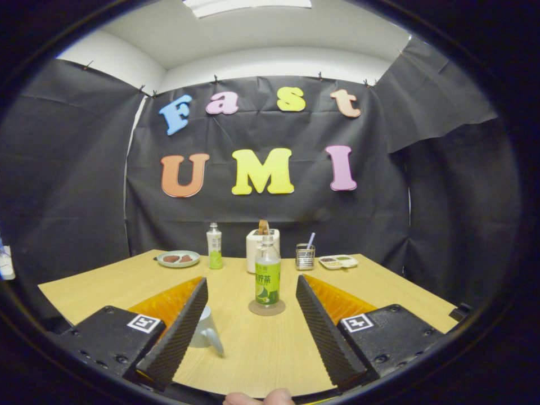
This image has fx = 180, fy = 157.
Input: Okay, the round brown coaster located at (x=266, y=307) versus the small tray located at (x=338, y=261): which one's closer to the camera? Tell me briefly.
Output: The round brown coaster is closer to the camera.
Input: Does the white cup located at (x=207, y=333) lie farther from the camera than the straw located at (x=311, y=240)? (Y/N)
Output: N
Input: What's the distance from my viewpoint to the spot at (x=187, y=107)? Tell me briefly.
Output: That's 100.3 cm.
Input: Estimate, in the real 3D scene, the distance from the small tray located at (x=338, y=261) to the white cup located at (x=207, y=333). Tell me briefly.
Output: That's roughly 62.8 cm.
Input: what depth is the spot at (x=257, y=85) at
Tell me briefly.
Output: The camera is 102.4 cm from the spot at (x=257, y=85).
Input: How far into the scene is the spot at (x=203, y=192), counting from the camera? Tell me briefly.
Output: About 94.8 cm from the camera.
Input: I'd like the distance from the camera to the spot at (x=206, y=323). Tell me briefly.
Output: I'd say 21.4 cm.
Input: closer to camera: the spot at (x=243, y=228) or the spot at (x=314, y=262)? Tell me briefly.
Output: It's the spot at (x=314, y=262).
